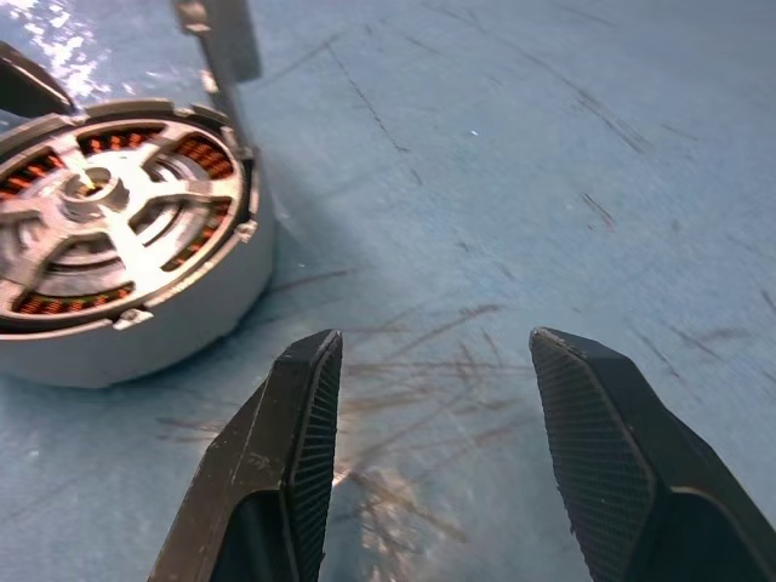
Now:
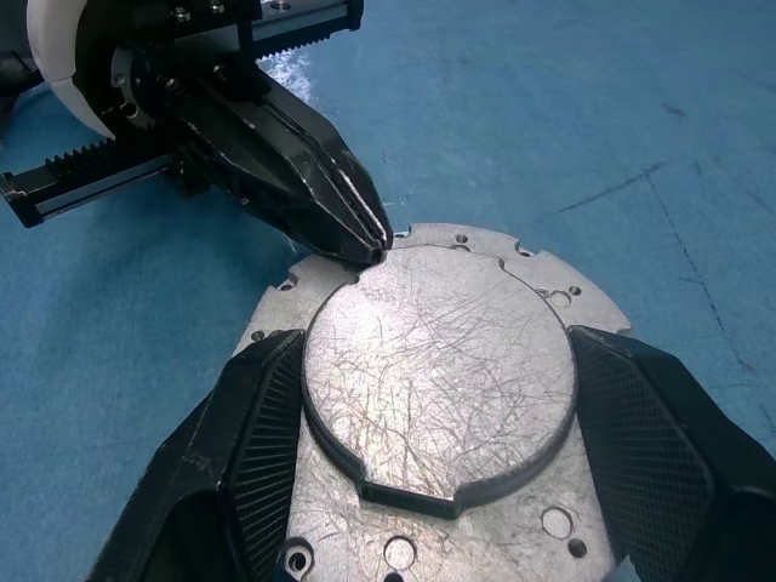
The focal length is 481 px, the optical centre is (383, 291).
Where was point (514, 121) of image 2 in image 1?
hidden
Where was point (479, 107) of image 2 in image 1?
[181, 32]
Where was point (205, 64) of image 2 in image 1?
out of view
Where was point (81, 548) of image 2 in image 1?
out of view
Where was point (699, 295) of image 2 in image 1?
[367, 115]
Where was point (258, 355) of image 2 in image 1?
on the gripper
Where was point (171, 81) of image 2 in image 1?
out of view
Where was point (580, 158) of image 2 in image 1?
[271, 47]
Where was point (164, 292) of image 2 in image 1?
out of view
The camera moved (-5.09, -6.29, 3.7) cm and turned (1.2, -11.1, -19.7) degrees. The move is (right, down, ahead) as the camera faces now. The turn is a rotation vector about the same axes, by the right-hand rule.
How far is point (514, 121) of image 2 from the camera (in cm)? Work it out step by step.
Same point in image 1: hidden, so can't triangulate
Depth by eye ~ 21.7 cm
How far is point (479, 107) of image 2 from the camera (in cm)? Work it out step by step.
Same point in image 1: (181, 32)
Lens distortion: small
With the camera's turn undone = (181, 32) rotated by (-1.2, 11.1, 19.7) degrees = (373, 20)
Disparity in x = 373 - 479 = -106 px
Pixels from centre = 373 - 383 = -10 px
Depth = (focal length * move right - pixels from centre * move ahead) / disparity = (481 * (-5.09) - (-10) * 3.7) / (-106) = (-2448.29 - (-37)) / (-106) = -2411.29 / (-106) = 22.7 cm
